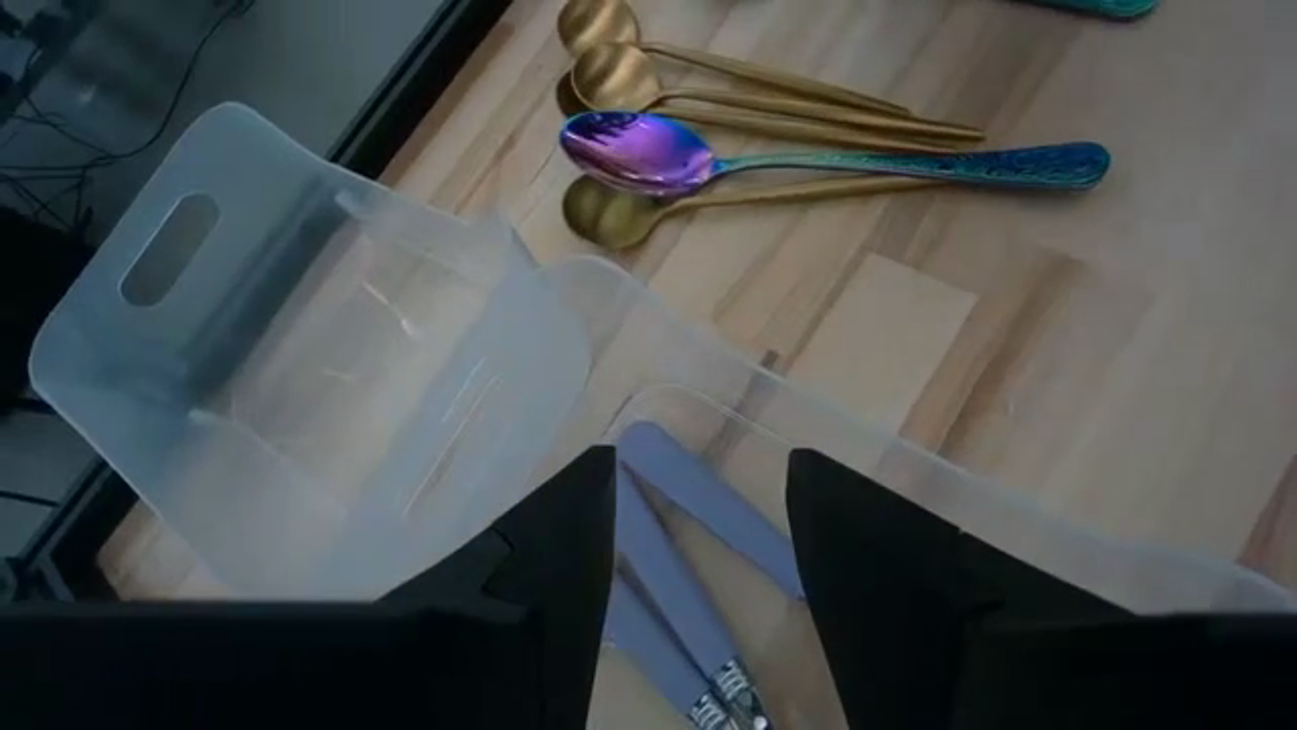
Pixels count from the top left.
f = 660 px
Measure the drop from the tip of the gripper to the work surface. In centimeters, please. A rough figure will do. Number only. 12
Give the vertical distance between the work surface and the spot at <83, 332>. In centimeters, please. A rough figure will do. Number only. 7
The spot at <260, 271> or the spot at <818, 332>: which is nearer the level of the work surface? spot at <818, 332>
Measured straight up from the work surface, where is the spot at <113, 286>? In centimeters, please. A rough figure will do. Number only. 7
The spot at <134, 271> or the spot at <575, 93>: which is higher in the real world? spot at <134, 271>
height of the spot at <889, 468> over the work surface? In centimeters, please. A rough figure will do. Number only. 0
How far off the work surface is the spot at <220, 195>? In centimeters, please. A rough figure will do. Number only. 6
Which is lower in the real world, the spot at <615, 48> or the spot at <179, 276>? spot at <615, 48>
